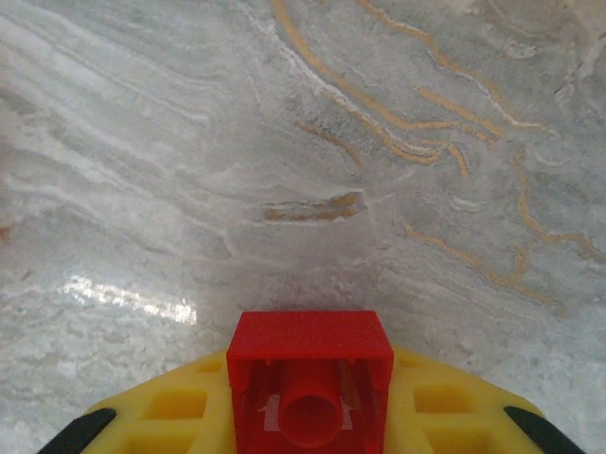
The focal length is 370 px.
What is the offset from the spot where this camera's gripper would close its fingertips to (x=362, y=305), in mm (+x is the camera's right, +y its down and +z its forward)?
(14, -16, 0)

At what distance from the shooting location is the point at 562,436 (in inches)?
2.16

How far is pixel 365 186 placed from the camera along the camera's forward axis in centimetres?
8.8

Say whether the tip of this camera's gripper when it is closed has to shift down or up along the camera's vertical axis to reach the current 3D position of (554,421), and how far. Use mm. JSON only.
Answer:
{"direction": "down", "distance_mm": 18}

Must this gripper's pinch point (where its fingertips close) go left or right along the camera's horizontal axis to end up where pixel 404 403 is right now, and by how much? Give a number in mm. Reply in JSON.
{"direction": "right", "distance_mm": 17}

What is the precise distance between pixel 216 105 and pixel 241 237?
0.03m

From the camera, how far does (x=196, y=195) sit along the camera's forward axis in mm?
89

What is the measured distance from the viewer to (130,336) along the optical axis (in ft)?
0.32

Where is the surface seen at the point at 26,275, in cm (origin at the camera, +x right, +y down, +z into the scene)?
(-7.1, 1.2, 9.3)

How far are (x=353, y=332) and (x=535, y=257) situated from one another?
0.05 m

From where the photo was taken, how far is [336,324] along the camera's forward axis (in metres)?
0.08

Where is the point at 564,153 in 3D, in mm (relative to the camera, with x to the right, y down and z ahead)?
(61, -17, 86)

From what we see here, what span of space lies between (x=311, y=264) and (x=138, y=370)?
0.06 m

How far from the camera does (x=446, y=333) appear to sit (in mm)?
95

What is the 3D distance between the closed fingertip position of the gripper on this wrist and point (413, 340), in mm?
28

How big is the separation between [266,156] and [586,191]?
7.7cm

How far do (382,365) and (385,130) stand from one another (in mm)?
51

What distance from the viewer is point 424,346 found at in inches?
3.77

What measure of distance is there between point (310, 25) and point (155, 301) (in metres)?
0.08

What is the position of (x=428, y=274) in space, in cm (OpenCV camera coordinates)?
(3.1, 1.2, 9.2)

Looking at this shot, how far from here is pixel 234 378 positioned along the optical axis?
0.07 meters

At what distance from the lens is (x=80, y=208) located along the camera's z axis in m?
0.09
